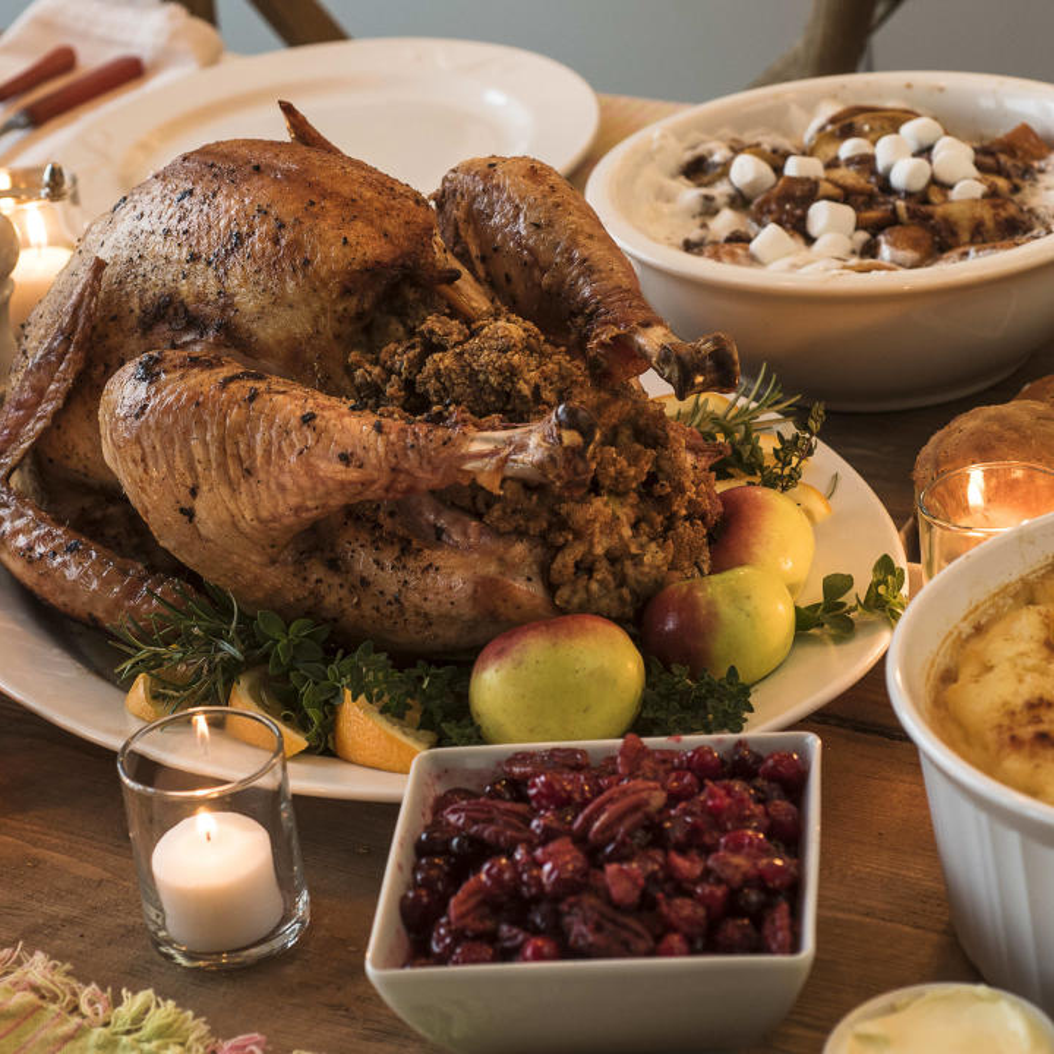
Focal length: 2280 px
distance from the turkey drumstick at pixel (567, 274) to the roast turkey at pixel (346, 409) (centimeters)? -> They're about 15 centimeters apart.
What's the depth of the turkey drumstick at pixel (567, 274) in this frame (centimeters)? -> It's 101 centimeters away.
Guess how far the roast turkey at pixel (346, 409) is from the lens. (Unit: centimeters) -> Looks like 91 centimeters.
